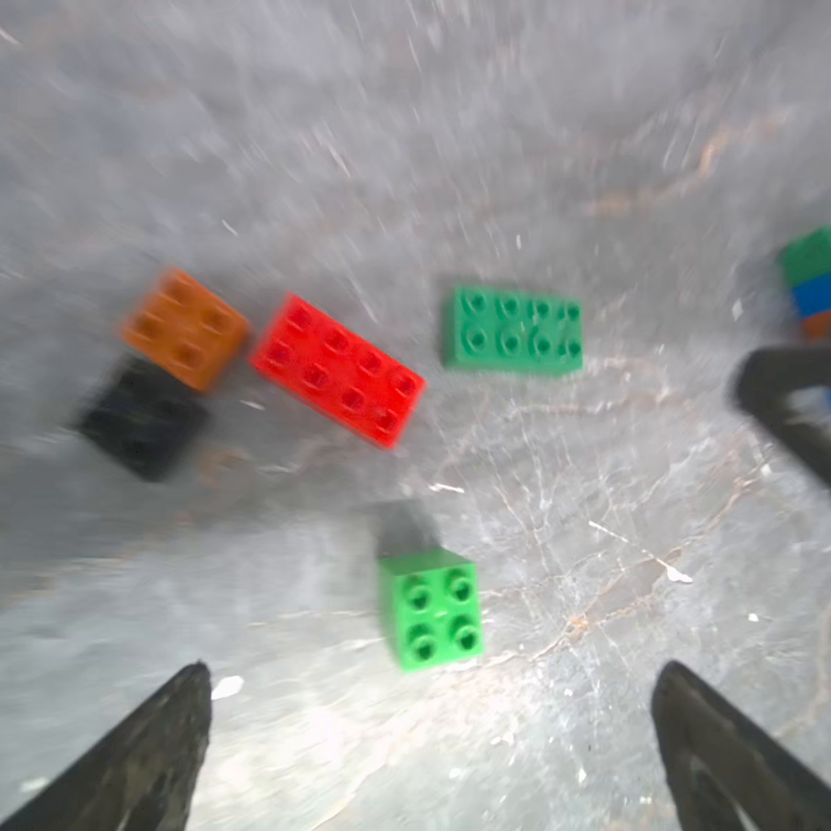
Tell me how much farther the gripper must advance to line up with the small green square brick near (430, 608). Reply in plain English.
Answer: Looks like 0.057 m.
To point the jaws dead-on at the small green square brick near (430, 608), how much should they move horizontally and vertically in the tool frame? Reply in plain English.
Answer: Shift 0.001 m to the right and 0.043 m down.
